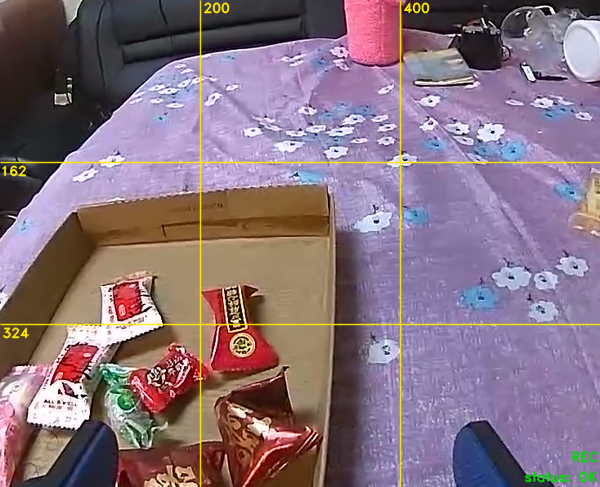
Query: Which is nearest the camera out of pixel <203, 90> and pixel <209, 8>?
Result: Pixel <203, 90>.
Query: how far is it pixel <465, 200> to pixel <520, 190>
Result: 5.2 centimetres.
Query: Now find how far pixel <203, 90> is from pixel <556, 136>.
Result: 43.9 centimetres.
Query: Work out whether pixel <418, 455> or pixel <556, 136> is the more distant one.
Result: Pixel <556, 136>.
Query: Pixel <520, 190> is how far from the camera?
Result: 38.9 centimetres.
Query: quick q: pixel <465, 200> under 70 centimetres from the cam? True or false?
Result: True.
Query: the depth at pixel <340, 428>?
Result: 23.9 centimetres.
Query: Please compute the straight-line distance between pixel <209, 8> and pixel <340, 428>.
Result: 153.2 centimetres.
